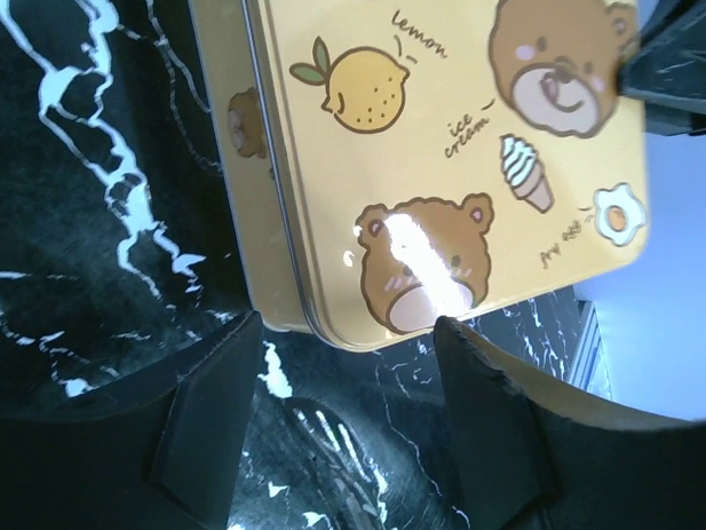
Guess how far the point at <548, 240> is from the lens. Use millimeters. 196 millimeters
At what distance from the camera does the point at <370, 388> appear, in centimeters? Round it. 26 centimeters
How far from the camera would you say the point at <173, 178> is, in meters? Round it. 0.17 meters
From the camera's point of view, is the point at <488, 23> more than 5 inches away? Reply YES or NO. YES
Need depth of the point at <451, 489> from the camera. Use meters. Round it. 0.33 meters
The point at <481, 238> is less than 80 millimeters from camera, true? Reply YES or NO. NO
